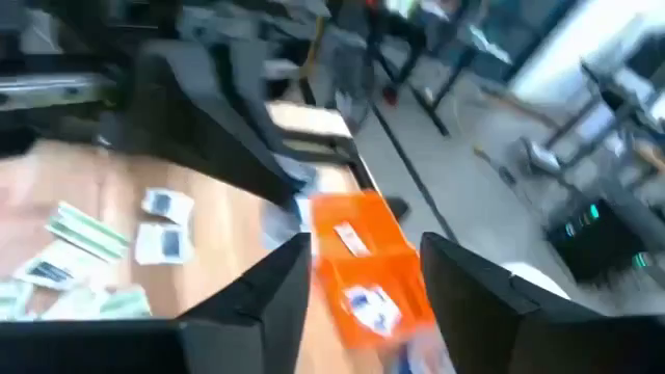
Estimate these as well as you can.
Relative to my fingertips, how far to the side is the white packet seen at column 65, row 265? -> Left 11.6 inches
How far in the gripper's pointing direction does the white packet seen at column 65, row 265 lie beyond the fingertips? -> 7.8 inches
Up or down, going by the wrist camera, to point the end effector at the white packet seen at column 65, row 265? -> Down
